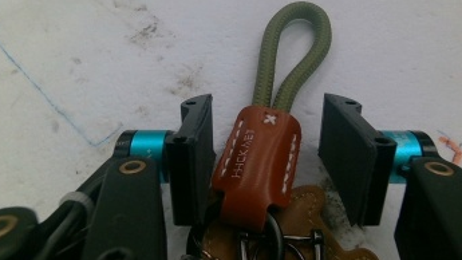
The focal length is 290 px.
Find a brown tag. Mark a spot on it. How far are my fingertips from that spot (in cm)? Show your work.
Where the fingertips would meet: pixel (267, 134), depth ≈ 11.4 cm
Brown tag: pixel (253, 176), depth ≈ 8.8 cm
Forward = object depth - fingertip depth = 8.8 - 11.4 = -2.6 cm
Right of the fingertips ≈ -0.6 cm
Down from the fingertips ≈ 1.1 cm
Straight-line distance = √(forward² + right² + down²) = √((-2.6)² + (-0.6)² + 1.1²) = 2.9 cm
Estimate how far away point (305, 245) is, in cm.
8.8
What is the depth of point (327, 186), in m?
0.103
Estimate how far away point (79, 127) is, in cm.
11.5
